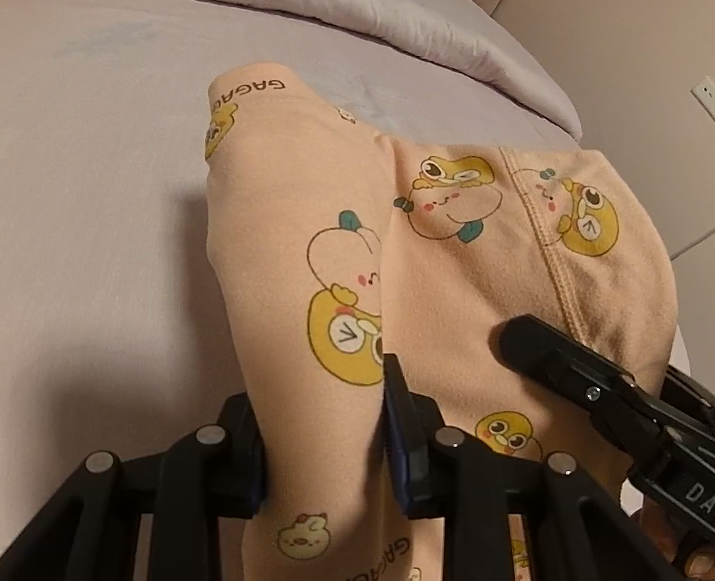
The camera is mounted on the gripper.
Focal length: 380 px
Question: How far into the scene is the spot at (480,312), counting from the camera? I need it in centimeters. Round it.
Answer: 15

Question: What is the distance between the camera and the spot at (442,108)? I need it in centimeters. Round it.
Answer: 39

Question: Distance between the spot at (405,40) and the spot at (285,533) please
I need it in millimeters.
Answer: 523

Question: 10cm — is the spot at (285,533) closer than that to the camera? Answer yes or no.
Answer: Yes.

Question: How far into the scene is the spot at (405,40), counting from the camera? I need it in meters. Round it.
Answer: 0.41

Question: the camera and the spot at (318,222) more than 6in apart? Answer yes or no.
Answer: No.

